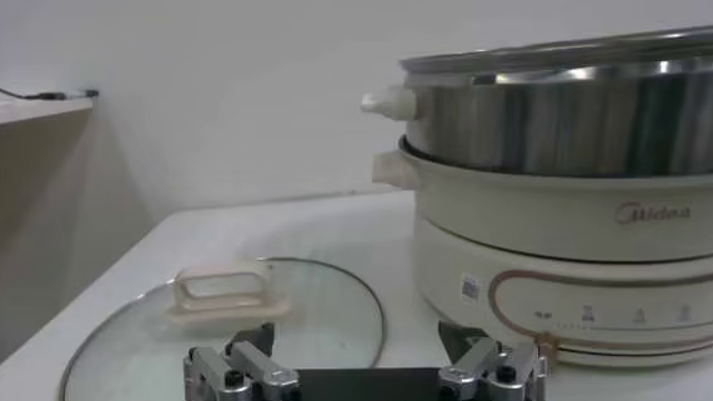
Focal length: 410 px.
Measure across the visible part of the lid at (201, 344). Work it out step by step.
Physical span ≈ 28.8 cm
Endpoints: (60, 391), (370, 288)
Span in pixels = sqrt((370 - 60)^2 + (391 - 288)^2) = 327 px
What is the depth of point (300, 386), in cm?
16.0
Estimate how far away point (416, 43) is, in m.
0.639
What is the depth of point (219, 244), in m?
0.588
